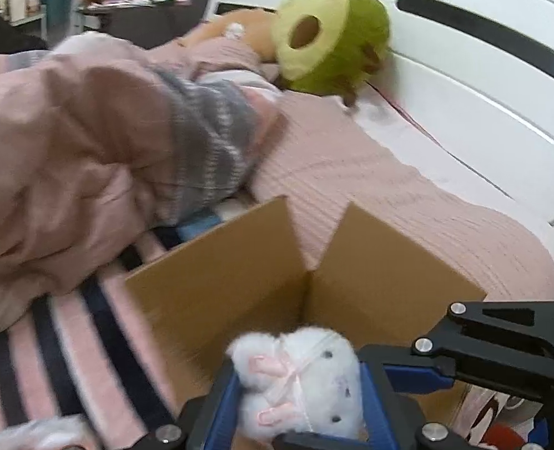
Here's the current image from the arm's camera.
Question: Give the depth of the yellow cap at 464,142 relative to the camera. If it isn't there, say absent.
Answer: absent

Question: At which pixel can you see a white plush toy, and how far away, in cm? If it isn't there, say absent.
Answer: 302,381, 10.0 cm

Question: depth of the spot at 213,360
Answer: 22.8 cm.

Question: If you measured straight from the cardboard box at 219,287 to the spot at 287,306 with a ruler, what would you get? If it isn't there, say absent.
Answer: 8.5 cm.

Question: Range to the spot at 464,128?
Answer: 60.2 cm.

